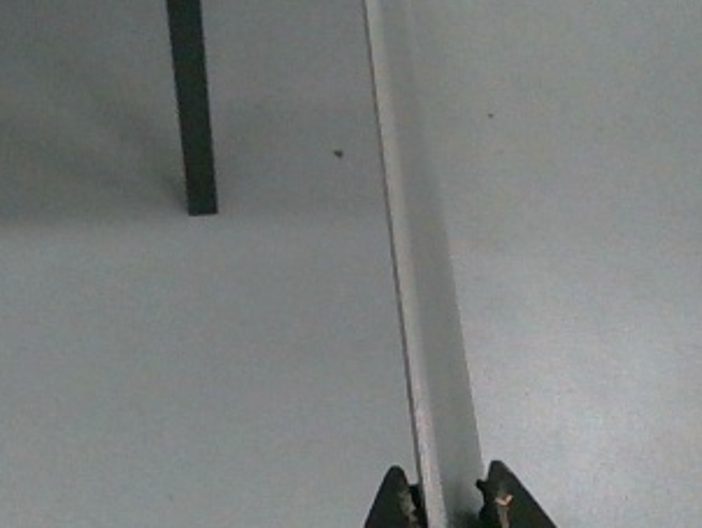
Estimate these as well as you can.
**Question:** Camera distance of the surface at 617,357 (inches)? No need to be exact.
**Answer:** 5

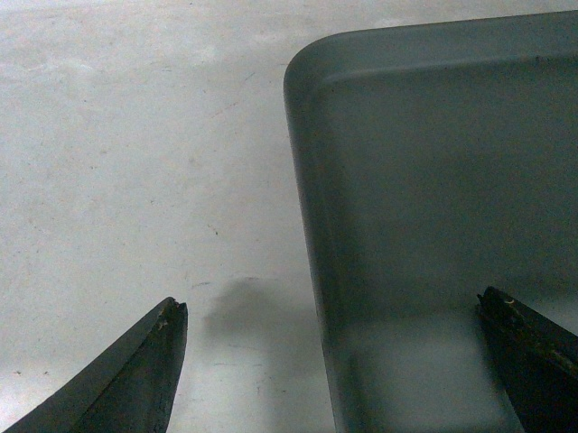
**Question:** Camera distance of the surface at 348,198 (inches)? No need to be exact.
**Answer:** 5

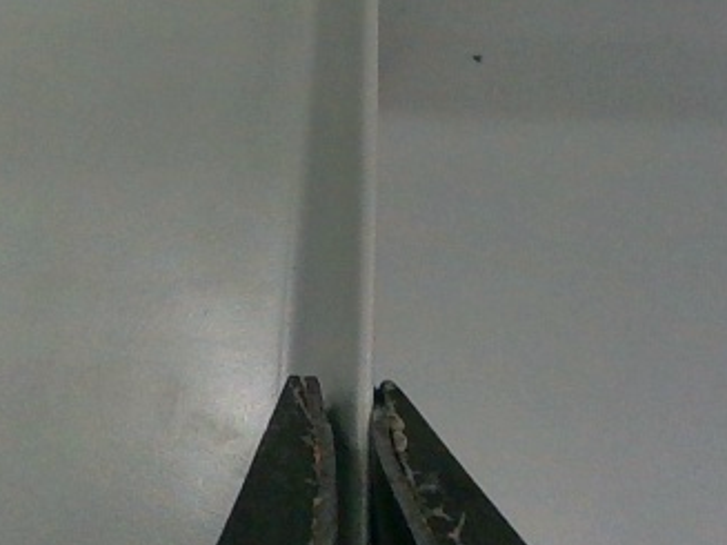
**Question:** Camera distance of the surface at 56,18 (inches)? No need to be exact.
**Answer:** 5

